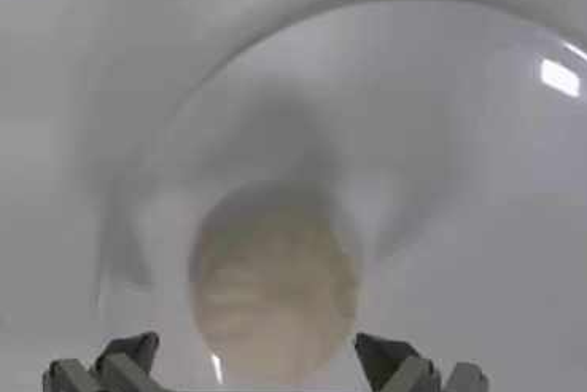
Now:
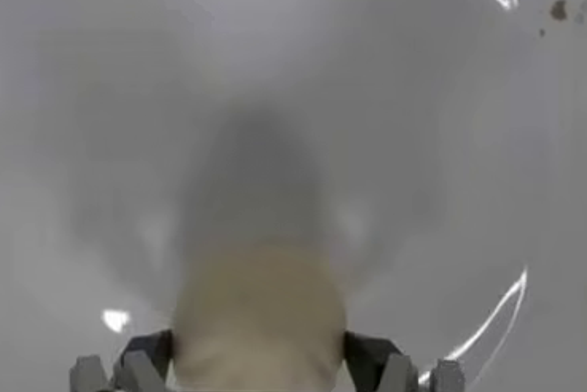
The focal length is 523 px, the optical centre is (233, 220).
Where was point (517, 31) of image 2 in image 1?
out of view
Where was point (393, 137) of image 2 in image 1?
[564, 314]
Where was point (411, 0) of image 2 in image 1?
out of view
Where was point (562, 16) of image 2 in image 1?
out of view
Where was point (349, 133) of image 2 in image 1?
[525, 306]
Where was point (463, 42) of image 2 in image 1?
out of view
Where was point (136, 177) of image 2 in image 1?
[331, 325]
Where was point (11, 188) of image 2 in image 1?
[221, 322]
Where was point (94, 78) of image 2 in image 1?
[307, 233]
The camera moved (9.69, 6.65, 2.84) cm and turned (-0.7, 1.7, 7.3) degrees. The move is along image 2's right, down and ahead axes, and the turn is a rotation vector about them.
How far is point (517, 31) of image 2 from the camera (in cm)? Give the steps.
Match in image 1: out of view, so can't triangulate
Depth ≈ 25.9 cm
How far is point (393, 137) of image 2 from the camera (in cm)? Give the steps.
Match in image 1: (564, 314)
Lens distortion: small
Without the rotation = (564, 314) rotated by (0.7, -1.7, -7.3) degrees = (551, 265)
Parallax in x = 551 - 393 = 158 px
Pixels from centre = 551 - 233 = 318 px
Depth = (focal length * move right - pixels from centre * move ahead) / parallax = (523 * 9.69 - 318 * 2.84) / 158 = (5067.87 - 903.12) / 158 = 4164.75 / 158 = 26.4 cm
